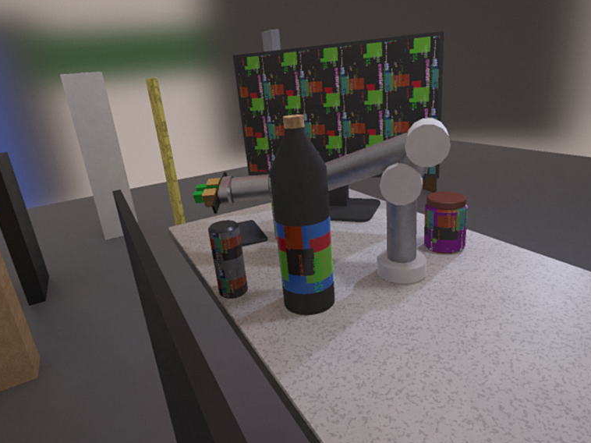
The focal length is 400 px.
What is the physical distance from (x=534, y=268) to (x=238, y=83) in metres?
0.837

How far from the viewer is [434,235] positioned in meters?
0.793

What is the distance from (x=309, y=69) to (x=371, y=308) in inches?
25.12

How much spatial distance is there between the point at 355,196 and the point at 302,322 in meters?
0.659

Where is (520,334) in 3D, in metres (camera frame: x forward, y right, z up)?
(0.551, 0.315, -0.159)

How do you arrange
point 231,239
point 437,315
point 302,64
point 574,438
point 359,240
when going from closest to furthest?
point 574,438
point 437,315
point 231,239
point 359,240
point 302,64

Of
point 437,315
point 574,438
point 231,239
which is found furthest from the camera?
point 231,239

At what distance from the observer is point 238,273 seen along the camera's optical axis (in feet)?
2.290

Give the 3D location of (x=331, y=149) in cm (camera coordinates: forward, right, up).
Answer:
(104.8, 9.7, 19.2)

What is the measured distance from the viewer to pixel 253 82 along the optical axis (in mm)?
1065

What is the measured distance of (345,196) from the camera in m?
1.093

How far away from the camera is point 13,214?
226.9 cm

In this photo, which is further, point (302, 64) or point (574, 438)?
point (302, 64)

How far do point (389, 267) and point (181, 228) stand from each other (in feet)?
2.005

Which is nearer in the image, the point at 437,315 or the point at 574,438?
the point at 574,438

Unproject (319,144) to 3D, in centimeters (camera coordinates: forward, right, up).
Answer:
(105.7, 6.4, 20.6)

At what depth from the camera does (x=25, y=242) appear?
2.335 metres

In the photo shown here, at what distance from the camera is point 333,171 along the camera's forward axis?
2.342 ft

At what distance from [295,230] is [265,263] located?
262mm

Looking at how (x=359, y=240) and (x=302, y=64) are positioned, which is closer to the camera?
(x=359, y=240)

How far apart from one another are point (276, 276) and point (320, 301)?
0.160 m

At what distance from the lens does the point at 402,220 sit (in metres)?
0.678

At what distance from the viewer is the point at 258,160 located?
1145 millimetres
